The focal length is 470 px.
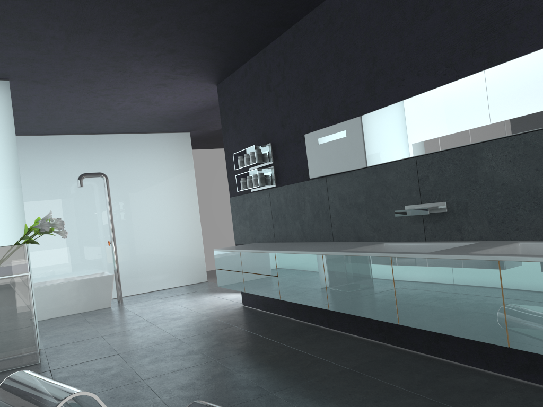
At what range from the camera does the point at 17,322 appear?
225 inches

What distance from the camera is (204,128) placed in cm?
1159

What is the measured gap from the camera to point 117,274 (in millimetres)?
10039

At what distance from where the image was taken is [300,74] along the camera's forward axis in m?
5.80

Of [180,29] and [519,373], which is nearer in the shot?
[519,373]

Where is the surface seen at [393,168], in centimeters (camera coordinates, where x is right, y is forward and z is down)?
(118, 454, -43)

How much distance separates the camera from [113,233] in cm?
1004

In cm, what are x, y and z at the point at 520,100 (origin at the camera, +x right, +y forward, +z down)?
(177, 335, -81)

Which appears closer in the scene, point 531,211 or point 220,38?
point 531,211

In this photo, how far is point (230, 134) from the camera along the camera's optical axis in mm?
7741

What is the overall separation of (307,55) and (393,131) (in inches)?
69.2

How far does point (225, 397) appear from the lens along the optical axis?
13.1 ft

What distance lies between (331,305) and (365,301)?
1.66 feet

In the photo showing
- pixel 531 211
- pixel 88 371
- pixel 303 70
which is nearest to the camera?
pixel 531 211

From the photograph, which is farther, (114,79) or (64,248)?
(64,248)

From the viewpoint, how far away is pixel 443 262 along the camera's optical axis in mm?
3212

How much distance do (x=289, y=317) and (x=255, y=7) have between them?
4.06m

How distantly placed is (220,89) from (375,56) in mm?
3841

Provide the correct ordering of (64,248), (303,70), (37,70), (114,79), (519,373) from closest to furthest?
(519,373), (303,70), (37,70), (114,79), (64,248)

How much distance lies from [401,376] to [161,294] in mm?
7445

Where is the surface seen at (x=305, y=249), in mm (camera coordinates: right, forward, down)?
(357, 4985, 378)

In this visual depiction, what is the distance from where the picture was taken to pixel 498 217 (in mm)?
3621

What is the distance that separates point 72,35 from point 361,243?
399cm
